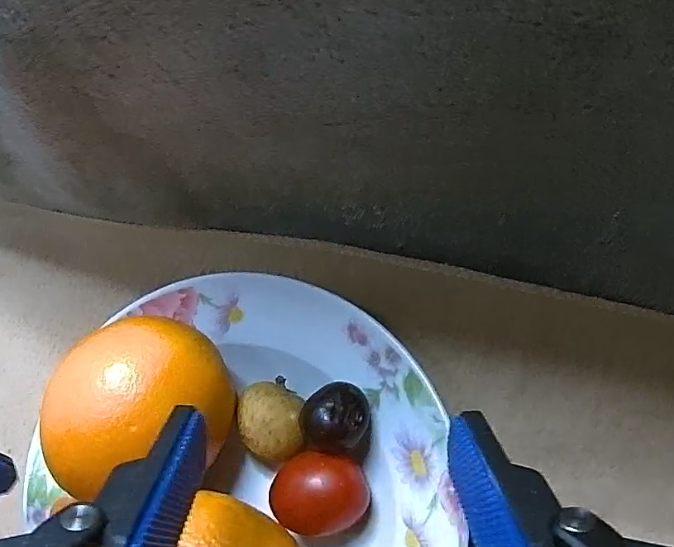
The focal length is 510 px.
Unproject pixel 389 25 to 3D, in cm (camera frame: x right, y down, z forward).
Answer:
(1.1, -5.1, 9.5)

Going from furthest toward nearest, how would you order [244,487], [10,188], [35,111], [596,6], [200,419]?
[10,188] → [244,487] → [35,111] → [200,419] → [596,6]

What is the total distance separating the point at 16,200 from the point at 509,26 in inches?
10.28

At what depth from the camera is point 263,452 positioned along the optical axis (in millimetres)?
166

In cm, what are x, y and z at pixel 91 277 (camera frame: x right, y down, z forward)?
(-12.9, 0.1, 24.7)

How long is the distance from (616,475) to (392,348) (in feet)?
0.299

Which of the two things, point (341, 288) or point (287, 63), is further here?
point (341, 288)

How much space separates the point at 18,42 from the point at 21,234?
200 mm

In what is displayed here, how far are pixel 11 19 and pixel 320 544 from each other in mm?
194

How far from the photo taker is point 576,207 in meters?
0.128

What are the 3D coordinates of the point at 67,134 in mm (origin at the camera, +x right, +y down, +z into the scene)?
(-94, -50, 157)

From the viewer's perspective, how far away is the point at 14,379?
0.237m

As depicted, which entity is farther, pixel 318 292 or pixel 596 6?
pixel 318 292

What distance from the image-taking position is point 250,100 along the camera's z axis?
0.130 meters

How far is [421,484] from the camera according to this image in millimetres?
147

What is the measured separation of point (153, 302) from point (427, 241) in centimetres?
10.9

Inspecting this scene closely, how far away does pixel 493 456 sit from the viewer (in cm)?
9.4

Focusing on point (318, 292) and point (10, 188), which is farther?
point (10, 188)

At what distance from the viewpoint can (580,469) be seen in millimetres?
150

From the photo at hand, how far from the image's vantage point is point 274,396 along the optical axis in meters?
0.171

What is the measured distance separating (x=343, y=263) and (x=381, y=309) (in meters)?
0.023

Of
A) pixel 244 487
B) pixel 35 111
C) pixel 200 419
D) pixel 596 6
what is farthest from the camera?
pixel 244 487

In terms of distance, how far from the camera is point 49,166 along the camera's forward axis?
17.9 cm
